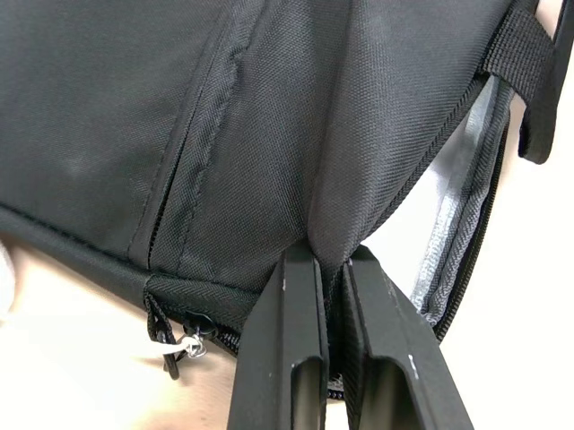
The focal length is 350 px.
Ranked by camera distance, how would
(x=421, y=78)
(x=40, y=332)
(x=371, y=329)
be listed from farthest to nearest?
(x=40, y=332), (x=421, y=78), (x=371, y=329)

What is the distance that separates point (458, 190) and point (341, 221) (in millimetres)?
56

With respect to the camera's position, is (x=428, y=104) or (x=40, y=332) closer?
(x=428, y=104)

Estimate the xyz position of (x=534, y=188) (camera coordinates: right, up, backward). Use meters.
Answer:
(0.112, 0.012, -0.159)

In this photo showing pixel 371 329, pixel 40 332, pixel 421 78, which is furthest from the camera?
pixel 40 332

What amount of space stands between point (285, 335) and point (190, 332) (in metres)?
0.05

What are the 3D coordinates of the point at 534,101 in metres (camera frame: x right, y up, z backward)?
(0.078, 0.035, -0.110)

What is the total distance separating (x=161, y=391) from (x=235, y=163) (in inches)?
3.54

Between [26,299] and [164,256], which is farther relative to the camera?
[26,299]

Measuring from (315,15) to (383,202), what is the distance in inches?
2.43

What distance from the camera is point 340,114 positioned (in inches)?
3.41

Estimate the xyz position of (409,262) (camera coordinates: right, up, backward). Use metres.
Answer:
(0.039, -0.015, -0.112)

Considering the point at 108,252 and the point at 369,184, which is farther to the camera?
the point at 108,252

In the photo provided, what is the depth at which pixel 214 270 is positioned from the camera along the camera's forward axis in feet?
0.34

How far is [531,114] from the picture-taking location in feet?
0.37

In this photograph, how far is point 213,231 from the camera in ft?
0.34

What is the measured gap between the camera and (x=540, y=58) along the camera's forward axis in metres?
0.11

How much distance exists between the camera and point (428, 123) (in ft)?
0.30

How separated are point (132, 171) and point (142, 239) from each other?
0.97 inches

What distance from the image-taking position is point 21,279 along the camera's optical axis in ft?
0.52

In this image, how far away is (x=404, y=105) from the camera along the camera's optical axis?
86 mm

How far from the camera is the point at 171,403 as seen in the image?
0.418 ft

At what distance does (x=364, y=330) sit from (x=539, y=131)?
0.10 metres
